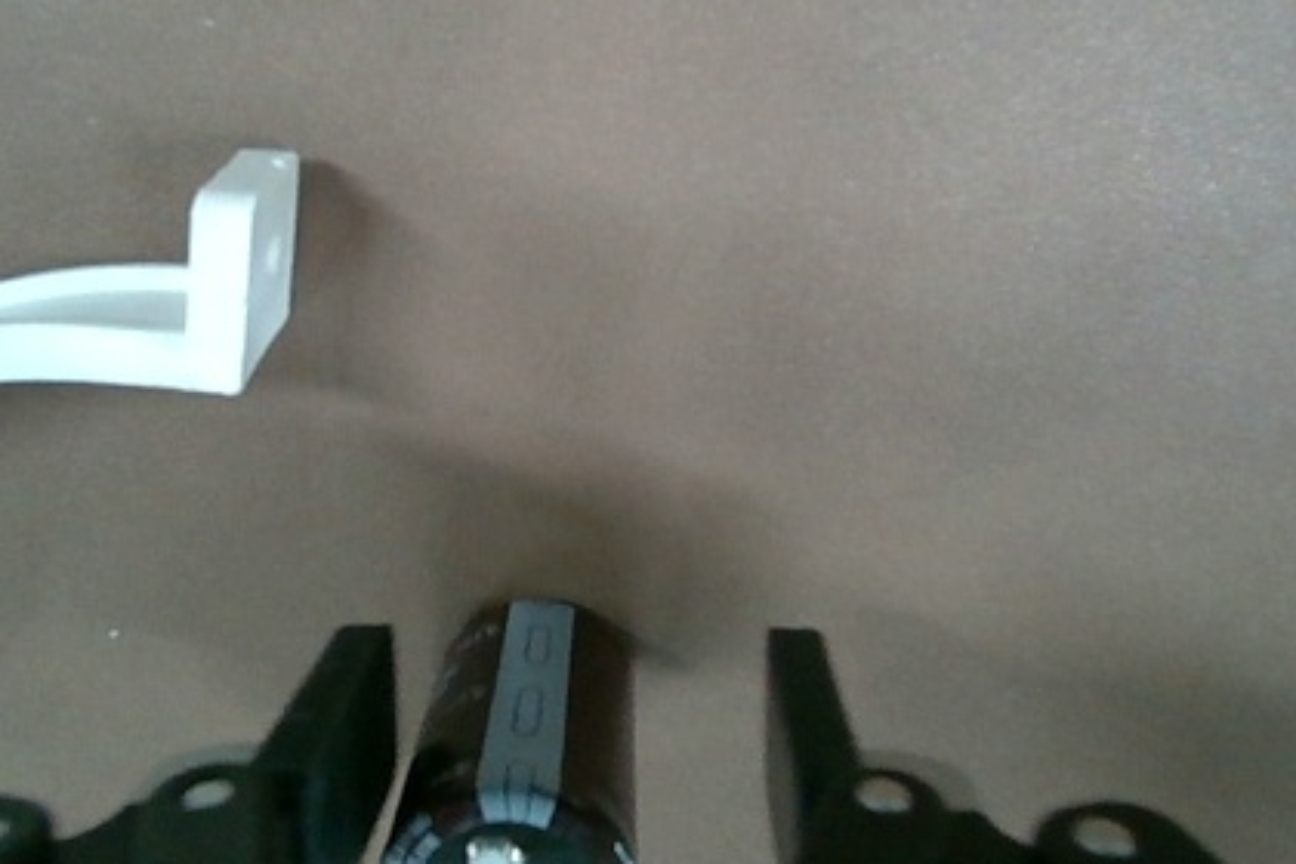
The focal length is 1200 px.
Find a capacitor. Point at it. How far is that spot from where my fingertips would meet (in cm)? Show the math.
Where the fingertips would meet: pixel (576, 734), depth ≈ 16.4 cm
Capacitor: pixel (507, 862), depth ≈ 13.1 cm
Ahead = object depth - fingertip depth = 13.1 - 16.4 = -3.3 cm
Right of the fingertips ≈ -0.6 cm
Down from the fingertips ≈ 0.2 cm
Straight-line distance = √(ahead² + right² + down²) = √((-3.3)² + (-0.6)² + 0.2²) = 3.4 cm
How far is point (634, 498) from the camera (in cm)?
17.0
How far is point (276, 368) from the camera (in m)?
0.165
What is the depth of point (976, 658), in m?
0.176
